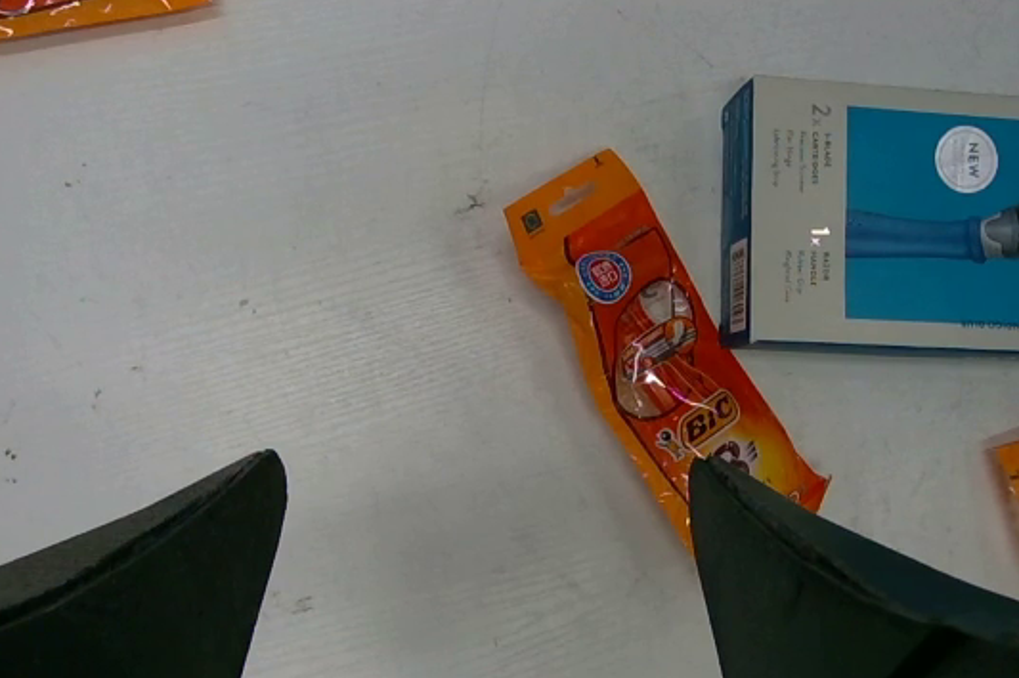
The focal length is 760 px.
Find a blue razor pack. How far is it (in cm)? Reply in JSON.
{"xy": [897, 218], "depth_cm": 31.1}
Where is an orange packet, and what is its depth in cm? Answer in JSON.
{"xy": [677, 400], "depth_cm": 31.8}
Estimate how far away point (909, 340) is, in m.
0.309
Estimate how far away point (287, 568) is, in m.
0.317
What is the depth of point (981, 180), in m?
0.316
